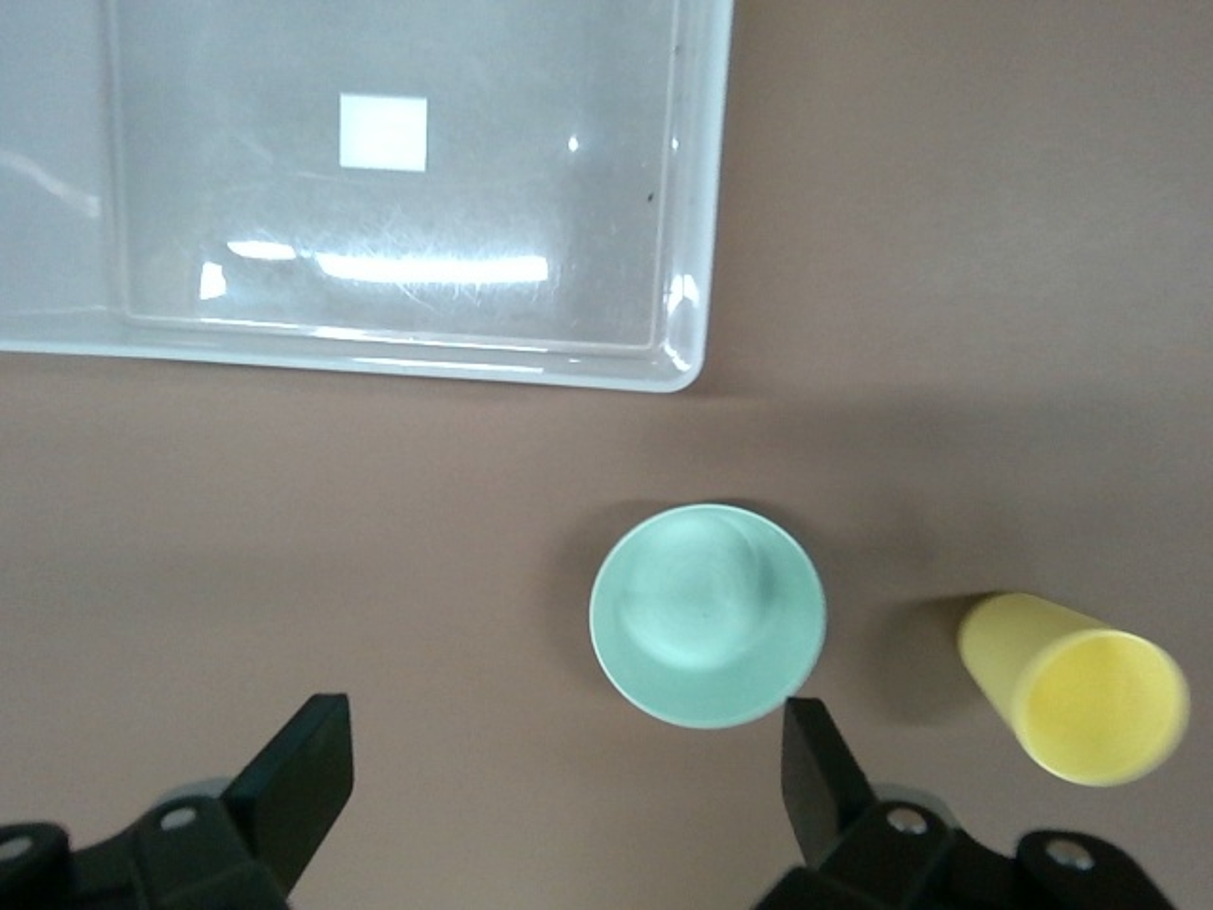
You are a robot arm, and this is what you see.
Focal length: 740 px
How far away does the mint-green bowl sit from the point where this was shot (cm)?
42 centimetres
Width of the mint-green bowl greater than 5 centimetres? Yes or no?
yes
